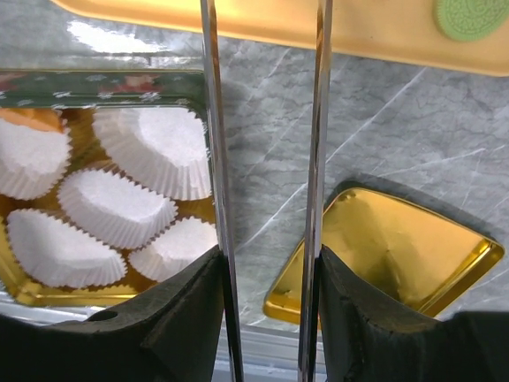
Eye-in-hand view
### Would rotating the camera to the left push the gold tin at (421, 256) further from the centre of view?
A: yes B: no
A

### After turning this image 90 degrees to the right, is the orange tray at (389, 30) in the bottom or top half?
A: top B: bottom
B

### Would you be wrong to say the gold tin at (421, 256) is in neither the centre nor the right of the picture?
A: no B: yes
B

